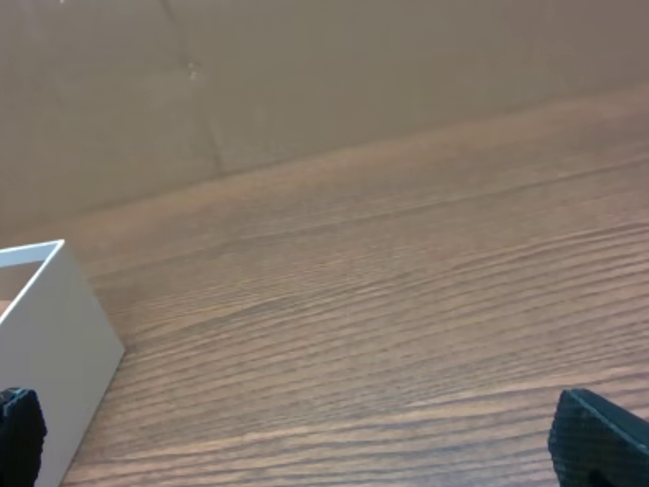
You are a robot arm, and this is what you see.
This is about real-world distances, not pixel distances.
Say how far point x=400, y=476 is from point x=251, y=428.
9.2 cm
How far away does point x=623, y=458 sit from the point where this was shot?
7.9 cm
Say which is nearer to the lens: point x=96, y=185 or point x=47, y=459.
Point x=47, y=459
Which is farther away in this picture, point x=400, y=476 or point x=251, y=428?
Point x=251, y=428
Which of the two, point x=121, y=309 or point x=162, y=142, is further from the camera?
Point x=162, y=142
